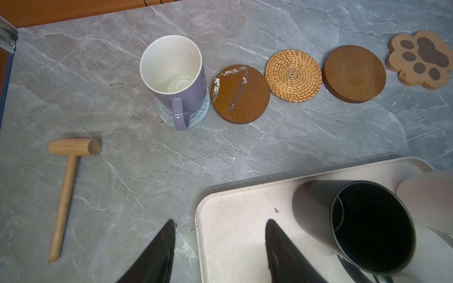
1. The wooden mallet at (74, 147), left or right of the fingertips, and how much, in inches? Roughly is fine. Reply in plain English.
The left/right gap between the gripper fingers and the wooden mallet at (74, 147) measures 10 in left.
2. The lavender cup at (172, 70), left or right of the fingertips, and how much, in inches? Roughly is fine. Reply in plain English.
The left/right gap between the gripper fingers and the lavender cup at (172, 70) measures 3 in left.
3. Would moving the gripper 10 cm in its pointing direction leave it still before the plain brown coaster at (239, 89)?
Yep
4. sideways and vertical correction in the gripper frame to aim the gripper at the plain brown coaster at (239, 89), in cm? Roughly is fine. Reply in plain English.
Aligning the claw with the plain brown coaster at (239, 89) in the gripper's frame takes 3 cm right and 3 cm up.
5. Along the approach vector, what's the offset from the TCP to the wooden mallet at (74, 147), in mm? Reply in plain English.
The axial distance from the jaws to the wooden mallet at (74, 147) is 167 mm.
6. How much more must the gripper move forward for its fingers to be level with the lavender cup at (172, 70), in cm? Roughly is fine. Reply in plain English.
The along-axis distance from the fingertips to the lavender cup at (172, 70) works out to 24 cm.
